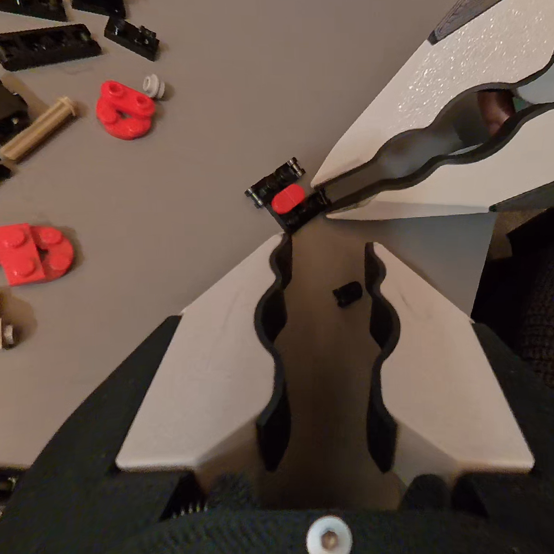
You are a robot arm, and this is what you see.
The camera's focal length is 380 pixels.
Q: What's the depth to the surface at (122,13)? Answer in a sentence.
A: Seen from the camera, the surface at (122,13) lies at a depth of 147 millimeters.
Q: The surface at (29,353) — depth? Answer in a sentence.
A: Measured from the camera, the surface at (29,353) is 116 millimeters away.
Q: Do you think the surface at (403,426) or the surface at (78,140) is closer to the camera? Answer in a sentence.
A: Looking at the surface at (403,426) and the surface at (78,140), what sits nearer the lens is the surface at (403,426).
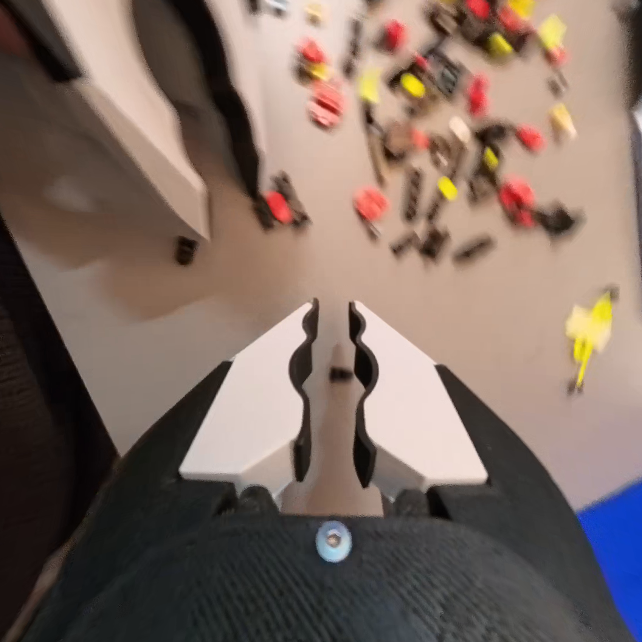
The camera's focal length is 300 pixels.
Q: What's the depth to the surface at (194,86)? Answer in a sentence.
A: Seen from the camera, the surface at (194,86) lies at a depth of 142 millimeters.
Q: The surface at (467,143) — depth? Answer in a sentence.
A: Measured from the camera, the surface at (467,143) is 180 millimeters away.
